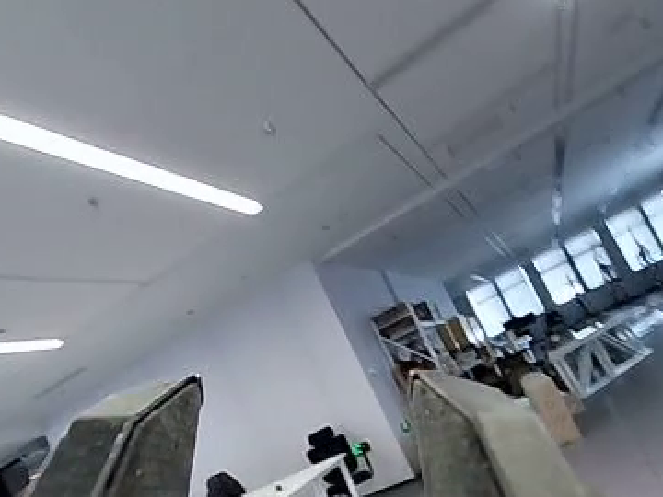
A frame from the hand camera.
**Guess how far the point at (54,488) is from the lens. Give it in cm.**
6.0

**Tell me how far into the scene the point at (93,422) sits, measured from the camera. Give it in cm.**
7.0

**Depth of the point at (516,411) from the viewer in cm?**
7.0

